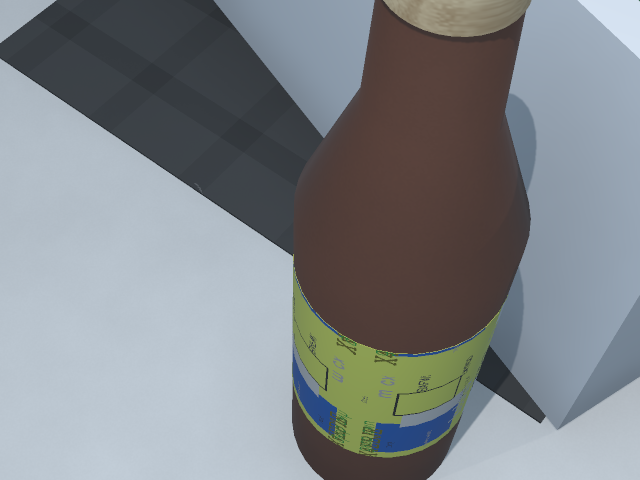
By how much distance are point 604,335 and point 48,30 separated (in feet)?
0.975

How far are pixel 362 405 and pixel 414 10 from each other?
0.461 feet

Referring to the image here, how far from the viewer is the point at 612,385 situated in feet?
1.180

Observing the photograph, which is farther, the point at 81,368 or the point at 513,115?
the point at 81,368

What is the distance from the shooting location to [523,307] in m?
0.344

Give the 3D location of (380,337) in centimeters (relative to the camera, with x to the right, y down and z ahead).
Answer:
(1.5, 2.4, 24.8)

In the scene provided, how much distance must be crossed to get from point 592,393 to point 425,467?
66 mm

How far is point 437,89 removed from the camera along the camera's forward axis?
0.191 metres

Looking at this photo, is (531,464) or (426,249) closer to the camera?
(426,249)

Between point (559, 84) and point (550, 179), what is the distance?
1.38 inches

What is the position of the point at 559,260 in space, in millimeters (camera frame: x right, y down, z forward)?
(75, 6, 309)

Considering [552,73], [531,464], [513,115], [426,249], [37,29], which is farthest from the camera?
[37,29]

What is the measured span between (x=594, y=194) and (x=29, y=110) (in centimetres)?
26.8

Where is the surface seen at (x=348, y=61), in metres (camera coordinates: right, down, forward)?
(0.011, -0.068, 0.377)

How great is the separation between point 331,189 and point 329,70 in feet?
0.580

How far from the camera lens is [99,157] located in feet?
1.404

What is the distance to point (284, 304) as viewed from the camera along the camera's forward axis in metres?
0.392

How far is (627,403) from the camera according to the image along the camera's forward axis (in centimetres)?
37.3

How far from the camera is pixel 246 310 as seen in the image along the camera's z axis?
0.390 m

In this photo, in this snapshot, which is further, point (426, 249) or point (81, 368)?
point (81, 368)

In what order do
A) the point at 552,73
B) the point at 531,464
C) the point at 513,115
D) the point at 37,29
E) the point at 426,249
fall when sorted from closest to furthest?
the point at 426,249 → the point at 552,73 → the point at 513,115 → the point at 531,464 → the point at 37,29

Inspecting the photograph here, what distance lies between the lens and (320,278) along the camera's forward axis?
0.243m

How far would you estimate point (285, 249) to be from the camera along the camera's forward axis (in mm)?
404
